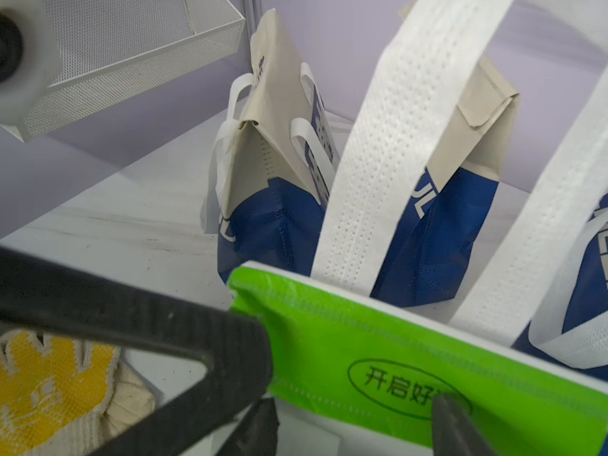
**Question:** What's the distance from my viewpoint to the surface at [543, 330], in mm? Reply in plain English.
**Answer:** From the look of it, the surface at [543, 330] is 249 millimeters from the camera.

**Question:** please estimate depth for the surface at [194, 1]
Give it in mm. Reply in plain English.
**Answer:** The camera's distance to the surface at [194, 1] comes out to 563 millimeters.

**Question:** By what amount is the surface at [18, 430] deeper than the surface at [604, 399], in mm? Reply in plain English.
**Answer:** The distance from the camera to the surface at [18, 430] exceeds that to the surface at [604, 399] by 251 millimeters.

**Question:** At what distance from the camera does the surface at [170, 339] appear, in mm? Reply in plain English.
**Answer:** In this image, the depth of the surface at [170, 339] is roughly 74 millimeters.

**Question:** Kindly provide the distance between the surface at [18, 430] and the surface at [170, 339]. Give it in mm. Reply in plain English.
**Answer:** Going straight from the surface at [18, 430] to the surface at [170, 339] covers 364 millimeters.

